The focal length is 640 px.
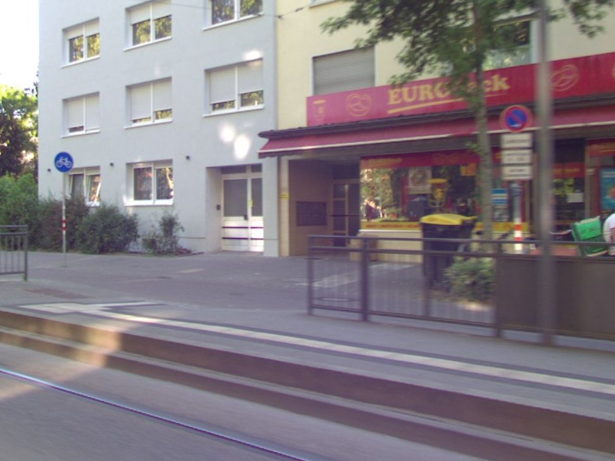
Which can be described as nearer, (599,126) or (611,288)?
(611,288)

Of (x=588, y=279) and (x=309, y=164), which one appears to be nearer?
(x=588, y=279)

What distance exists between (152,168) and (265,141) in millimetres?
5135

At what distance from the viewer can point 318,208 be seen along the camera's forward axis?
20626mm

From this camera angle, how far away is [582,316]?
633 centimetres

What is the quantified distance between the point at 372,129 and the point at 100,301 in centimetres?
939

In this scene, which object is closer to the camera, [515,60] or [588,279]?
[588,279]

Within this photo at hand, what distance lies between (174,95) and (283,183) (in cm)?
535

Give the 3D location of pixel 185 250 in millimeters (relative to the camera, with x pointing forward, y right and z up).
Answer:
(20711, -4040, -656)

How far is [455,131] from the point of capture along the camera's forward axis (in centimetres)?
1517

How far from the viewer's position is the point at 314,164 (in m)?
20.3

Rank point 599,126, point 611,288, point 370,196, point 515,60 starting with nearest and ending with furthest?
1. point 611,288
2. point 599,126
3. point 515,60
4. point 370,196

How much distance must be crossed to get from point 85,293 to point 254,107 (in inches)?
432

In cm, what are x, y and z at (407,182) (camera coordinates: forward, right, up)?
(1829, 270, 131)

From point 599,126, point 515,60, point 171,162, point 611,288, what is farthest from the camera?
point 171,162

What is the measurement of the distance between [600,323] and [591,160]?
9825 millimetres

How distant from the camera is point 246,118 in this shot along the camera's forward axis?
64.2 feet

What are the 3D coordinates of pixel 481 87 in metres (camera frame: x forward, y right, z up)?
(11.71, 2.98, 2.44)

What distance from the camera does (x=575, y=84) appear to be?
562 inches

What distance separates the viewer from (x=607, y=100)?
45.7ft

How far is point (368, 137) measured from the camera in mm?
16312

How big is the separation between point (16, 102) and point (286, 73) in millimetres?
36015

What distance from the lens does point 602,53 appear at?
14.0 meters
